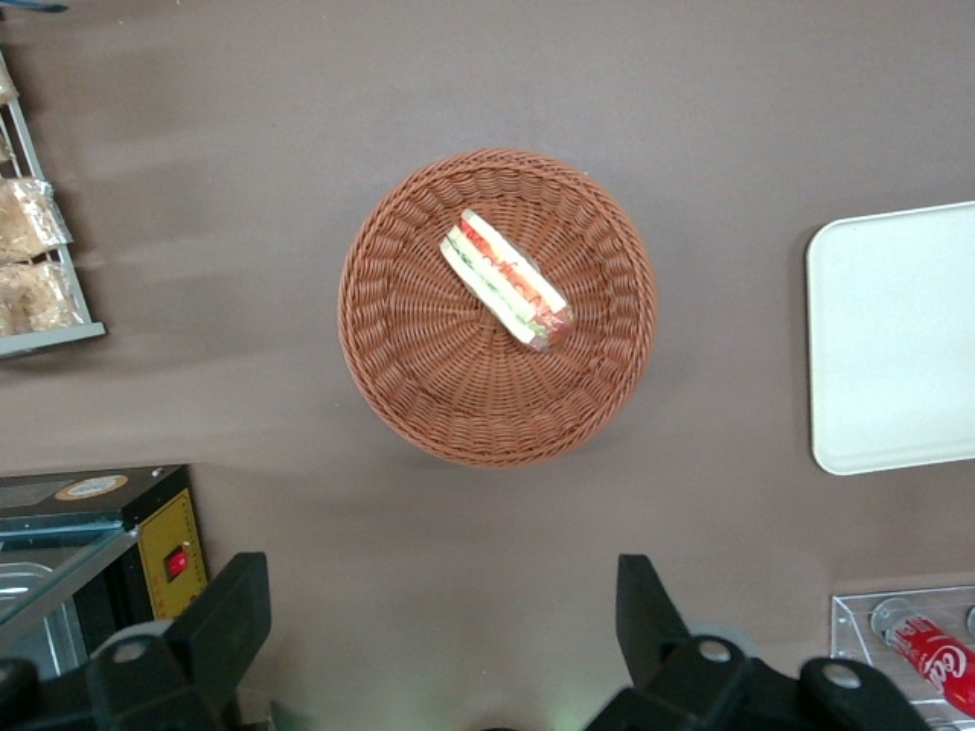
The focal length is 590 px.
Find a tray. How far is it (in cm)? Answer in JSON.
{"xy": [891, 274], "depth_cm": 58.6}
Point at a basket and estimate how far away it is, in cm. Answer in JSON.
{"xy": [479, 399], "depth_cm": 60.3}
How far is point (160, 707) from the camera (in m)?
0.085
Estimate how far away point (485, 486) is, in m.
0.638
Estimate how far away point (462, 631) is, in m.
0.673
